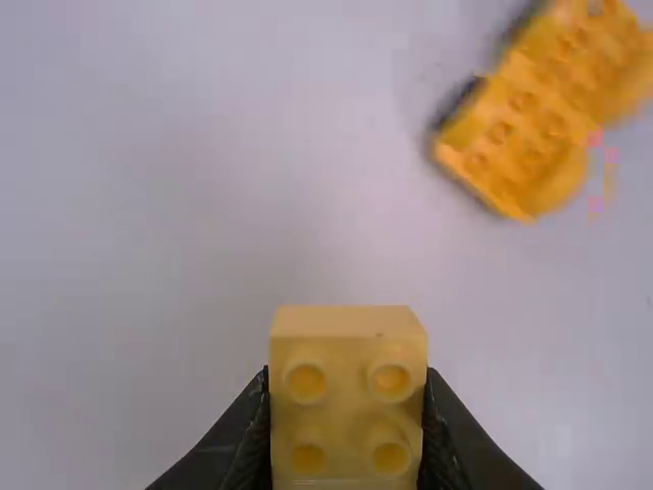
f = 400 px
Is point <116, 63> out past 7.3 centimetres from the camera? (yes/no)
Yes

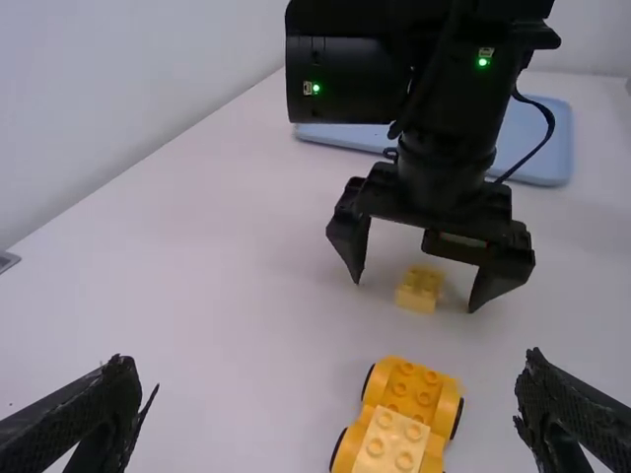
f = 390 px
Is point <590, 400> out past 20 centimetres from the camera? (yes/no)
No

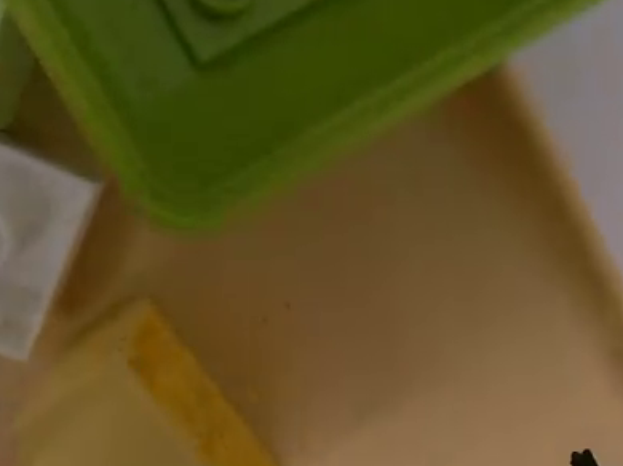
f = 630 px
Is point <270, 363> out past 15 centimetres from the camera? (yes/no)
No

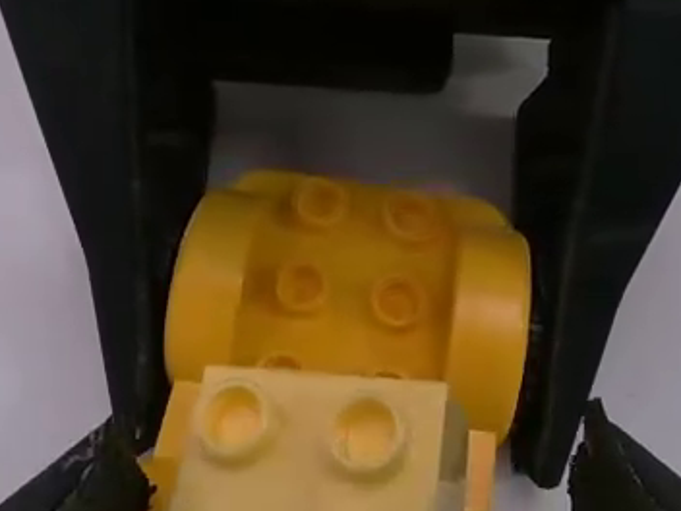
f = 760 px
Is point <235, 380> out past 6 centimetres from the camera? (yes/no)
Yes

